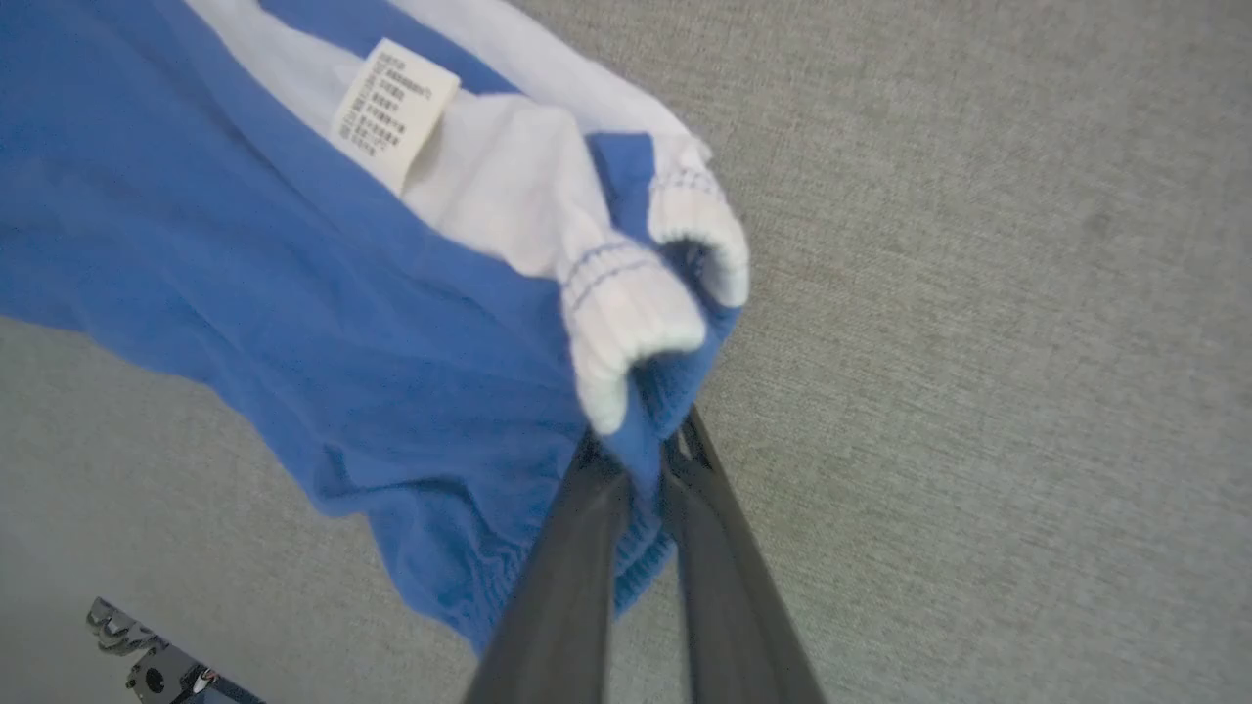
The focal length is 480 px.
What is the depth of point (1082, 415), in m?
0.110
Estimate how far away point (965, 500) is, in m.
0.114
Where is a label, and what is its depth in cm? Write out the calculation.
Pixel: (393, 110)
Endpoints: (360, 166), (420, 56)
Apparent span = sqrt((420 - 360)^2 + (166 - 56)^2) = 125 px
True span: about 2.7 cm
Distance from the camera = focal length * true span / apparent span = 480 * 2.7 / 125 = 10.4 cm
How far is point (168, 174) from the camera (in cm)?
12.7
